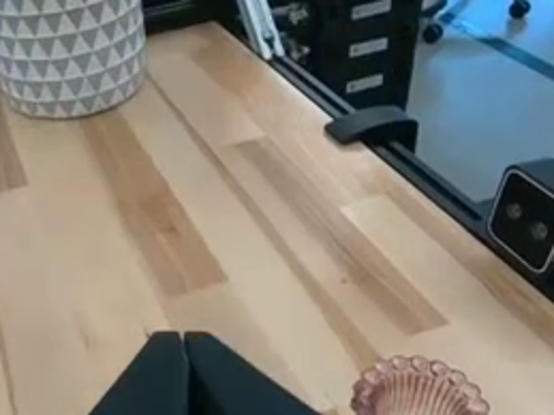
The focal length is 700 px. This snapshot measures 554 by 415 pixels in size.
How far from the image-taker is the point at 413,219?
1.469 feet

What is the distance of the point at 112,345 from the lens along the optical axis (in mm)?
355

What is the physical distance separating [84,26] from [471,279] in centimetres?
32.7

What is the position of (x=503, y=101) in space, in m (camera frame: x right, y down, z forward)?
(0.666, -0.317, 2.327)

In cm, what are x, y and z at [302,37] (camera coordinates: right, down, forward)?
(2.3, -18.1, 77.8)

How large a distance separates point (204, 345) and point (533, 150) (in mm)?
2115

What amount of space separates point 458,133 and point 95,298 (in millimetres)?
1901

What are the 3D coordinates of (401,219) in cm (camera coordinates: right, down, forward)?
(7.2, 0.8, 44.8)

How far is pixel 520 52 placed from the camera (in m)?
2.61

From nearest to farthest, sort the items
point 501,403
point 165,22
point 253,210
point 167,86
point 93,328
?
1. point 501,403
2. point 93,328
3. point 253,210
4. point 167,86
5. point 165,22

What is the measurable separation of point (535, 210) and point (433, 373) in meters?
0.18

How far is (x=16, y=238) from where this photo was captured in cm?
42.9

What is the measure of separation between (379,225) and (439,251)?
0.04 m

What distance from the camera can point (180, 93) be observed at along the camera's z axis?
1.941 ft

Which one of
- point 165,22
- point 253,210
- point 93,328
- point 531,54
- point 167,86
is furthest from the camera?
point 531,54

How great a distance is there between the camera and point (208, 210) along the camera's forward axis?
0.46 m

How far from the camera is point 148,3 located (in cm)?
71.6

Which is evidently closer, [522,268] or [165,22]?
[522,268]

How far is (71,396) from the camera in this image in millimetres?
327

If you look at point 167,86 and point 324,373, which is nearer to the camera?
point 324,373

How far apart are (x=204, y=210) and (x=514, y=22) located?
260.9 cm

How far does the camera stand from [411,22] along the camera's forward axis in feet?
2.67
